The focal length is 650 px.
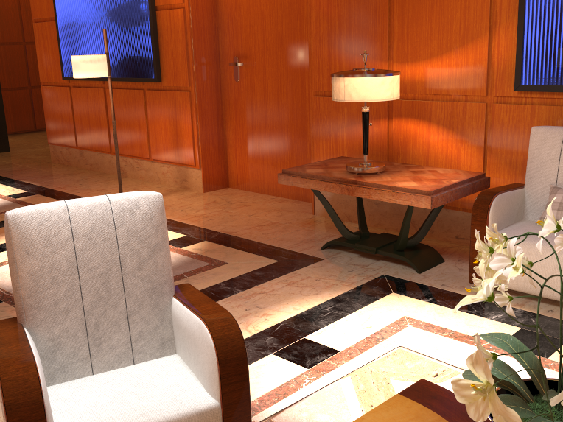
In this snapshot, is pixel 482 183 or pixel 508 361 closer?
pixel 508 361

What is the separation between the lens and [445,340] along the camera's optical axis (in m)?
3.27

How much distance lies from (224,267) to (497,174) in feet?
6.45

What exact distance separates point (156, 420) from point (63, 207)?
787mm

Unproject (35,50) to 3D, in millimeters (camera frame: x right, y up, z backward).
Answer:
(-4573, 2981, -12176)

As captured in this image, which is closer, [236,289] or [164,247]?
[164,247]

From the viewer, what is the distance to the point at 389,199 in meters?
4.01

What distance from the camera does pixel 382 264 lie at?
14.5 ft

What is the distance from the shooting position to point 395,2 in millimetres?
4705

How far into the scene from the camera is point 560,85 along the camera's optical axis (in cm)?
397

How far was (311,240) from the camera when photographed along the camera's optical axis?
502 centimetres

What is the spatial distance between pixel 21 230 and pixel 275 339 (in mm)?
1563

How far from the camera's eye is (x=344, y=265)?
14.5 ft

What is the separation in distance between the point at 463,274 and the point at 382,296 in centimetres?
65

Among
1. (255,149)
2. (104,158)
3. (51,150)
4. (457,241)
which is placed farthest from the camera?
(51,150)

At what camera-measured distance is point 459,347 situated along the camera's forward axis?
319 centimetres

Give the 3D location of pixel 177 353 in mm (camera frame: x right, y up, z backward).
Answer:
(-391, -536, -2453)

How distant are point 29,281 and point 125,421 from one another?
0.58 m

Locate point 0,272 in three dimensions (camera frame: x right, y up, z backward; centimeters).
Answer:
(-196, -43, -457)

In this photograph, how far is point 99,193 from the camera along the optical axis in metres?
6.96

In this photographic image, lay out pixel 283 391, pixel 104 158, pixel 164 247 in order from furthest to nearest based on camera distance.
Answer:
pixel 104 158
pixel 283 391
pixel 164 247

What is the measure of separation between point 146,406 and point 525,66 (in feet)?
10.5

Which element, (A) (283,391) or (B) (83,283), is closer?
(B) (83,283)
